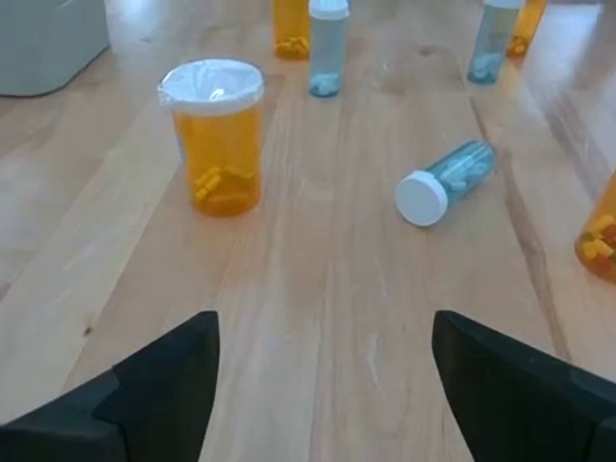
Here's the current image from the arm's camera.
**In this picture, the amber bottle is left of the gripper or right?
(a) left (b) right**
a

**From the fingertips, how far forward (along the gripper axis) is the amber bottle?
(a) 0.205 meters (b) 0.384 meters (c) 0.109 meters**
c

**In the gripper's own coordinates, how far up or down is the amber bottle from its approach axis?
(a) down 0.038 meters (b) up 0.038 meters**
b

